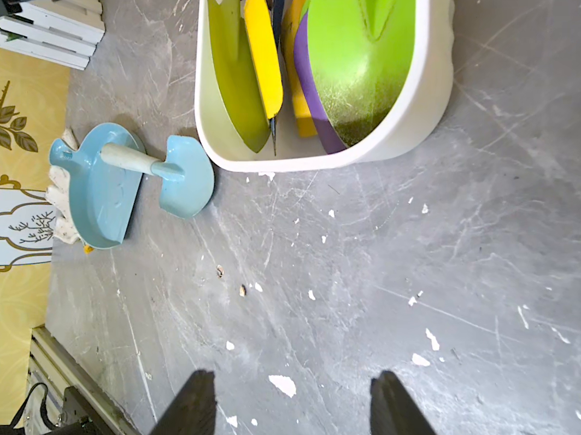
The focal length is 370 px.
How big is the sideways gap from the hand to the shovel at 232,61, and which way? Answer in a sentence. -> The horizontal offset in the image from the tool tip to the shovel at 232,61 is 3.8 centimetres left.
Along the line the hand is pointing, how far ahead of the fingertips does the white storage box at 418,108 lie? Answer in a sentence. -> Measured along the approach axis, the fingertips are short of the white storage box at 418,108 by 9.7 centimetres.
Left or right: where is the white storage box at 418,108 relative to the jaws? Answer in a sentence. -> The white storage box at 418,108 lies to the gripper's right.
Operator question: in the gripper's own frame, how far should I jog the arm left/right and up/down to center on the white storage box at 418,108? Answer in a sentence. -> Aligning the claw with the white storage box at 418,108 in the tool frame takes 5.7 centimetres right and 4.1 centimetres up.
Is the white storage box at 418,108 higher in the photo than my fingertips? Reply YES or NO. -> YES.
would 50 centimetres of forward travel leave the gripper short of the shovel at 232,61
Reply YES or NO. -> NO.
